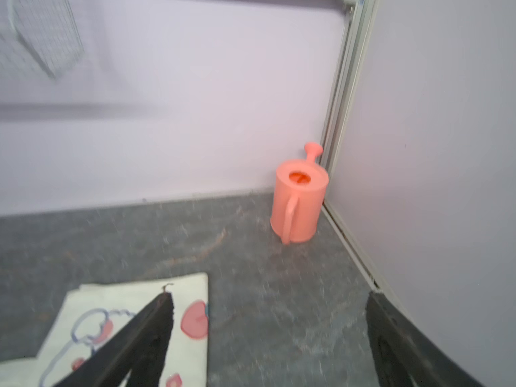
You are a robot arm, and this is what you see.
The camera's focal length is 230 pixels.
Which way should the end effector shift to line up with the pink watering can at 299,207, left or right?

Easy: right.

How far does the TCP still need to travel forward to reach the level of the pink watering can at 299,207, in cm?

26.9 cm from the fingertips.

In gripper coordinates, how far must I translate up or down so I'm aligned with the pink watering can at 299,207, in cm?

Move 12.6 cm down.

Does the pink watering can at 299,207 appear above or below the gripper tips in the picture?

The pink watering can at 299,207 appears above the gripper tips in the picture.

